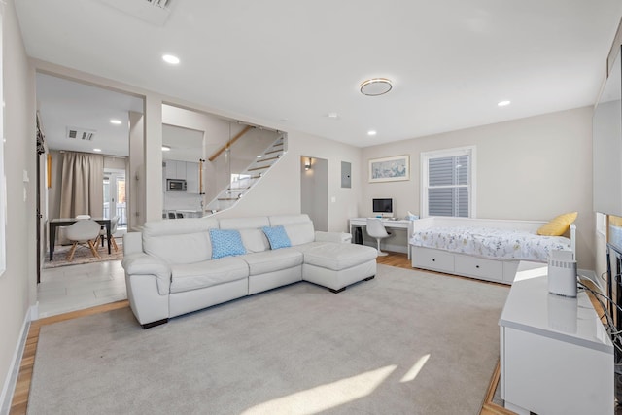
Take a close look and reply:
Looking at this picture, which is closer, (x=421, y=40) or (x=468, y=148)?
(x=421, y=40)

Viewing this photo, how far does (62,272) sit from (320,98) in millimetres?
4626

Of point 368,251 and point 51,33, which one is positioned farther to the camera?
point 368,251

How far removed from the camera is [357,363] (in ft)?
6.18

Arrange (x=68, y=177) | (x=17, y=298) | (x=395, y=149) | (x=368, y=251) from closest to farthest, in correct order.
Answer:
1. (x=17, y=298)
2. (x=368, y=251)
3. (x=395, y=149)
4. (x=68, y=177)

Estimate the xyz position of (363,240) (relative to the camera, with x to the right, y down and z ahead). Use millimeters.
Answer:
(1229, 767, 6512)

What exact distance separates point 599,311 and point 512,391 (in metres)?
2.14

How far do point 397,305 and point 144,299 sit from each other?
240 cm

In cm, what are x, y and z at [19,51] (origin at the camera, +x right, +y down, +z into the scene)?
(-231, -124, 223)

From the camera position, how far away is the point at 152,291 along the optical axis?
2.45 metres

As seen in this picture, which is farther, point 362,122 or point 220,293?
point 362,122

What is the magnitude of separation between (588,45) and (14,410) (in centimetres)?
470

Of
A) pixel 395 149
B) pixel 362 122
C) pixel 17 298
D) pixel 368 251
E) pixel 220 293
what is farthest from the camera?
pixel 395 149

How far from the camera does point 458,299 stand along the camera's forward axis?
3080 mm

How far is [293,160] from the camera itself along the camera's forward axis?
200 inches

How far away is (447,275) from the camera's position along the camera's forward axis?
13.5 feet

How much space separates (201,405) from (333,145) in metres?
5.11

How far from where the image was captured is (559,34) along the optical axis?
7.33 ft

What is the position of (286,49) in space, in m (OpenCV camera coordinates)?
(-0.22, -1.40, 2.48)

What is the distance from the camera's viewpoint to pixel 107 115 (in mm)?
4656

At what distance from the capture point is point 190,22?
2123mm

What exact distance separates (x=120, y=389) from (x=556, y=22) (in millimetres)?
3859

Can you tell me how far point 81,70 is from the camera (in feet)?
9.48
